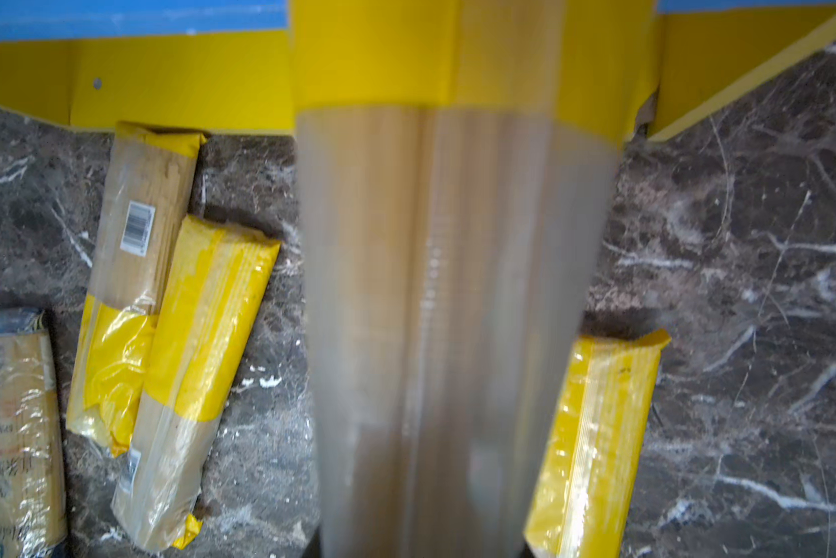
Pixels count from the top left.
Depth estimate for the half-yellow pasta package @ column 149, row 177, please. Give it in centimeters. Approximately 27.4 centimeters
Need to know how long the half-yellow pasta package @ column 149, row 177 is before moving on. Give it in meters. Approximately 0.253 meters
